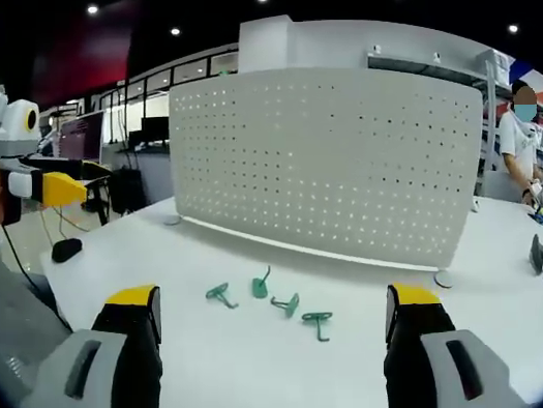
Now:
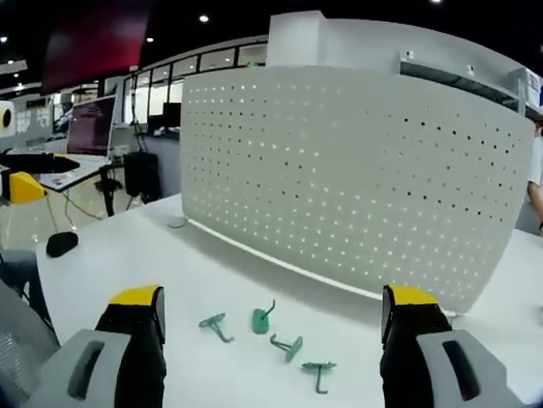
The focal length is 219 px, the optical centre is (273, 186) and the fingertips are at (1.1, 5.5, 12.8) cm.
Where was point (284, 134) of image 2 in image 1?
[264, 130]
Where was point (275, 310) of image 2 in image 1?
[270, 275]
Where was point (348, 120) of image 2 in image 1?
[322, 115]
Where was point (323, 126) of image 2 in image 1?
[299, 122]
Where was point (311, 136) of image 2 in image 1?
[289, 131]
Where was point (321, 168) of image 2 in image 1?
[298, 156]
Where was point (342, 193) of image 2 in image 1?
[322, 178]
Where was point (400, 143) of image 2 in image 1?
[371, 132]
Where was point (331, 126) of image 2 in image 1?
[306, 121]
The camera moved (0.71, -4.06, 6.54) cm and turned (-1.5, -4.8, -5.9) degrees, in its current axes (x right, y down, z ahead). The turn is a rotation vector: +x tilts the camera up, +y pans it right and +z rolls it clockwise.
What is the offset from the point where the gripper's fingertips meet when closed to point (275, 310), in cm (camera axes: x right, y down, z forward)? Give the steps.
In image 1: (270, 275)
Lens distortion: too large to triangulate
Depth by eye ≈ 30.9 cm
Right of the camera ≈ 0.3 cm
Down from the camera ≈ 19.6 cm
Offset = (right, down, depth) − fingertips = (0.3, 19.6, 30.9) − (1.1, 5.5, 12.8) = (-0.8, 14.1, 18.1) cm
Would the fingertips close on that exact spot? no
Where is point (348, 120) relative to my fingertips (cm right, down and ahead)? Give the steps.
In image 1: (322, 115)
Lens distortion: small
With the camera's turn undone = (322, 115) rotated by (1.5, 4.8, 5.9) degrees = (350, 113)
Parallax in y = 113 − 120 = -7 px, too small to triangulate
Depth by eye ≈ 29.9 cm
Right of the camera ≈ 11.0 cm
Down from the camera ≈ -9.8 cm
Offset = (right, down, depth) − fingertips = (11.0, -9.8, 29.9) − (1.1, 5.5, 12.8) = (9.9, -15.3, 17.1) cm
Would the fingertips close on that exact spot? no
